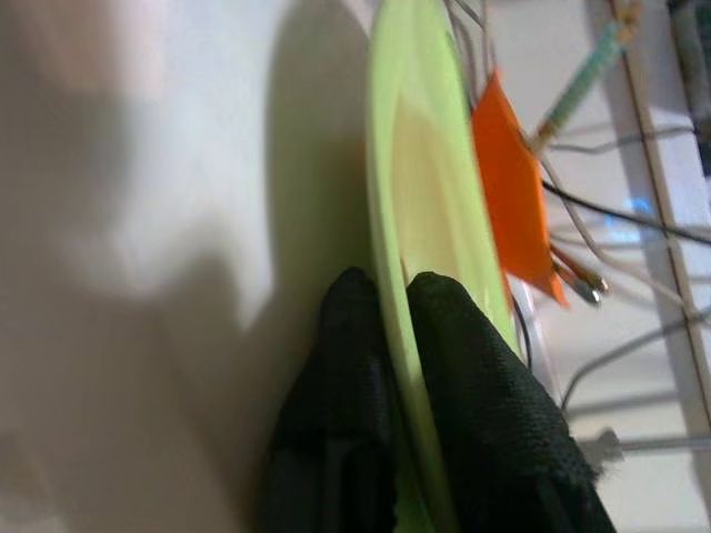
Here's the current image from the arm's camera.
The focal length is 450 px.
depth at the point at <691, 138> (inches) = 18.2
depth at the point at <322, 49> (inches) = 5.6
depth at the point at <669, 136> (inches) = 18.5
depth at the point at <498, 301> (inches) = 10.3
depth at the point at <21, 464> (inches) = 3.1
